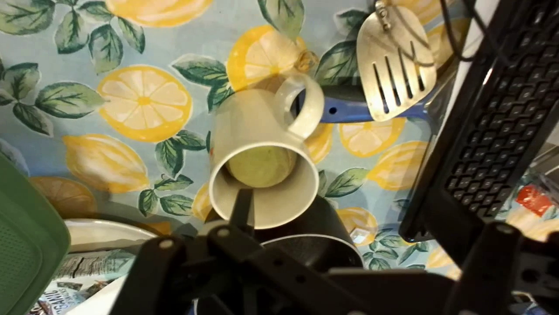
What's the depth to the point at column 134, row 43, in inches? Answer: The depth is 10.0 in.
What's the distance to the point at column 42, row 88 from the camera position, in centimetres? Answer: Somewhere near 26.3 cm.
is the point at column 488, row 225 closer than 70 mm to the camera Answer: No
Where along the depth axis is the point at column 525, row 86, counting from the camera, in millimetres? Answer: The point at column 525, row 86 sits about 309 mm away.
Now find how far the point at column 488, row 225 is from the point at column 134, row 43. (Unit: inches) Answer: ~10.3 in
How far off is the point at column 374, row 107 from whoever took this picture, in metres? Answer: It's about 0.286 m away.
